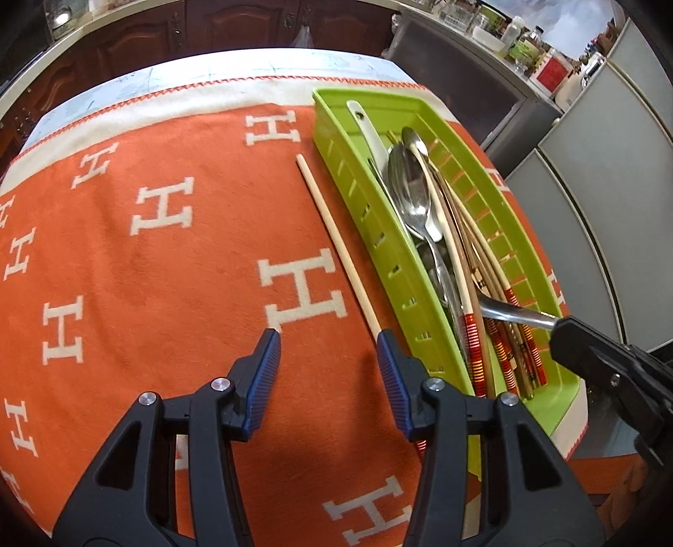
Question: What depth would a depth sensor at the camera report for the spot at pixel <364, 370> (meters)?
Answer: ~0.137m

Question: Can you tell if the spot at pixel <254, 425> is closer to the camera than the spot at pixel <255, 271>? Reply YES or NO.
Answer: YES

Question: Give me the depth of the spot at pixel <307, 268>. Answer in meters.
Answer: ~0.155m

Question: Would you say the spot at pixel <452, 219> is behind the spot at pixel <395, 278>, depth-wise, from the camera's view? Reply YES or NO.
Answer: YES

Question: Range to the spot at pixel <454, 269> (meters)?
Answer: ~0.162m

